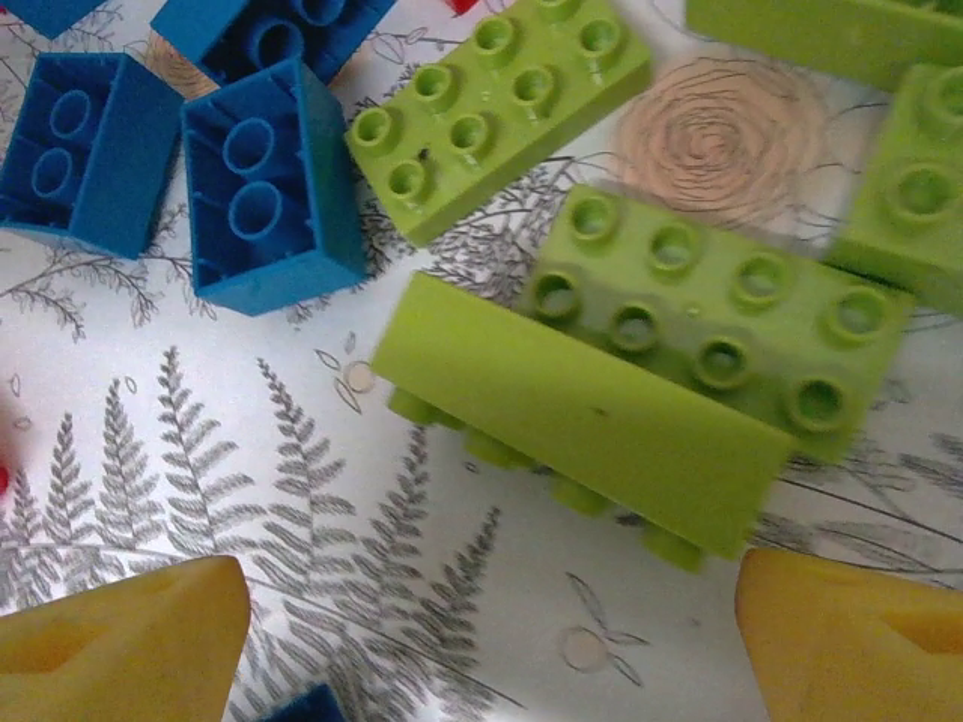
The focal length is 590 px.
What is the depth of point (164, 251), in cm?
15.9
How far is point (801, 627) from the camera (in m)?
0.077
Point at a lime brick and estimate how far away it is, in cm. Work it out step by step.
Position in the image: (632, 406)
Endpoints: (388, 327), (757, 512)
Apparent size = √((757 − 388)² + (512 − 327)²) = 413 px
Physical size ≈ 6.4 cm
Distance from the camera = focal length × physical size ÷ apparent size = 590 × 6.4 ÷ 413 = 9.1 cm
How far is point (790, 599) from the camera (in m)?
0.079
